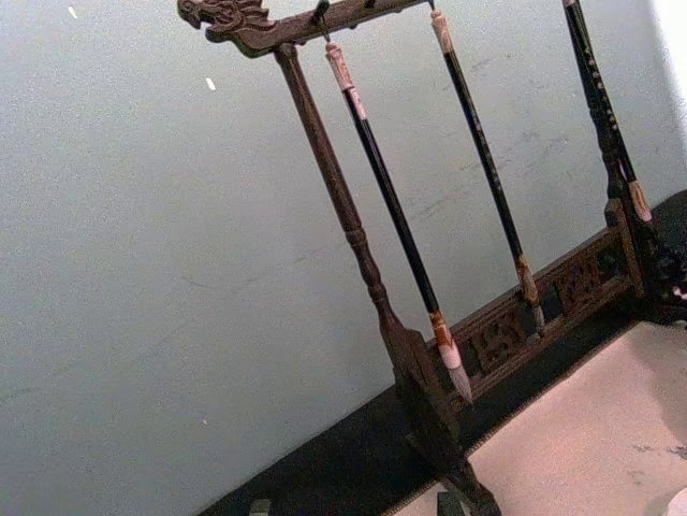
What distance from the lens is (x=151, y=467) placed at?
0.392 m

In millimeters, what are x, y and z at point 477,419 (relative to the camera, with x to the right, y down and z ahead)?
(88, 113, 282)

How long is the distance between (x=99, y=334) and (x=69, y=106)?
18.8 centimetres

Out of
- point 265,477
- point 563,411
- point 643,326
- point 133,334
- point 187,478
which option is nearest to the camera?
point 563,411

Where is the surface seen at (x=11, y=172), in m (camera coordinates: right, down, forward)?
(-0.259, -0.061, 0.324)

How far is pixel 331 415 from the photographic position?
1.467 feet

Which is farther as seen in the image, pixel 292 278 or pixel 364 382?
pixel 364 382

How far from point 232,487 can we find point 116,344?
0.186 meters

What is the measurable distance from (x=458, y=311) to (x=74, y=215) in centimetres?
39.2

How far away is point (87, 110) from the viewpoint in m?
0.336

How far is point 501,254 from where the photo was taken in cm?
49.6

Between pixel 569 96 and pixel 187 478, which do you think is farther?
pixel 569 96

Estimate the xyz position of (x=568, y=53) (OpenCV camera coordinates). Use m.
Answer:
(0.262, -0.233, 0.492)

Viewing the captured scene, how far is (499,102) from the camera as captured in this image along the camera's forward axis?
0.468 m

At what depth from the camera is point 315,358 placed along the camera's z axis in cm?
43.4

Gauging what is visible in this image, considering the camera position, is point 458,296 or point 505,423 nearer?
point 505,423

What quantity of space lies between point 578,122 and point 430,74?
0.688 feet

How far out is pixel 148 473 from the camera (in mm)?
392

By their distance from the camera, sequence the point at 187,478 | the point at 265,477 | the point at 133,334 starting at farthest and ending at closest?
the point at 187,478 → the point at 133,334 → the point at 265,477

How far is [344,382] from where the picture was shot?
0.448 meters

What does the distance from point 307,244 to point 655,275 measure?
287 mm

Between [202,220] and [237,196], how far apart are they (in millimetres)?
39

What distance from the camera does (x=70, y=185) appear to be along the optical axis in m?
0.339
